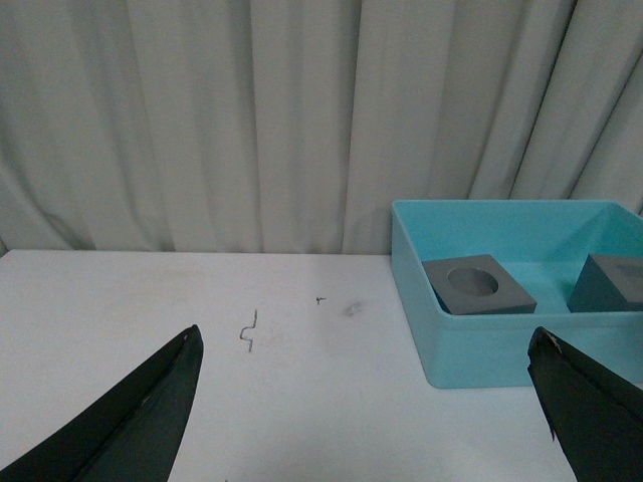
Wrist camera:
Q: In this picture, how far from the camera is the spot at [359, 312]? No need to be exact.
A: 49 cm
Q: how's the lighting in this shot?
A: Soft and fairly even
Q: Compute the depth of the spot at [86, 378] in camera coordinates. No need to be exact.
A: 40 cm
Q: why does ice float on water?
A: Ice is less dense than liquid water.
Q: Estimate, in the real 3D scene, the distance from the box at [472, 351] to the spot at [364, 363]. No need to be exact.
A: 11 cm
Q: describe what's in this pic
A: Two black gripper fingers are over a white surface with a teal bin holding grey blocks on the right and a pale curtain behind.
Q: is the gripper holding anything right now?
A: No, there's nothing between the gripper fingers.
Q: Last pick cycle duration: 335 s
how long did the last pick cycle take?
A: 335 s
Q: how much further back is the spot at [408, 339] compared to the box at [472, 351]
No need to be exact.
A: 9 cm
